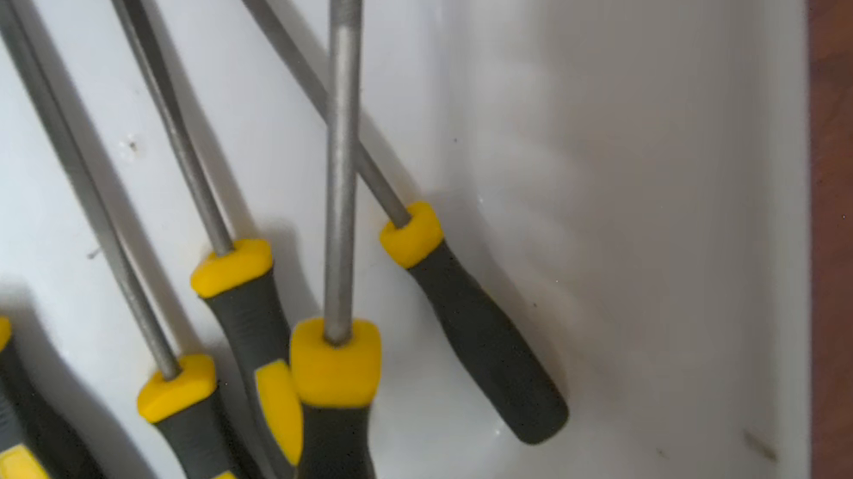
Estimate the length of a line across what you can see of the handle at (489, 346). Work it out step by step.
Real span ≈ 5.8 cm
Opposite edges: (405, 226), (552, 435)
Span in the image = √((552 − 405)² + (435 − 226)²) = 256 px
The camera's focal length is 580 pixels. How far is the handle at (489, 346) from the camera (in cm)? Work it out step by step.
Distance from the camera = focal length × real span ÷ span in the image = 580 × 5.8 ÷ 256 = 13.1 cm
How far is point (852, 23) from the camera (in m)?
0.14
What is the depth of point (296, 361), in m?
0.09
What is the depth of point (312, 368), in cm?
8.6
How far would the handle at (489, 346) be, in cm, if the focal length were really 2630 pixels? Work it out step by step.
Distance from the camera = focal length × real span ÷ span in the image = 2630 × 5.8 ÷ 256 = 59.6 cm
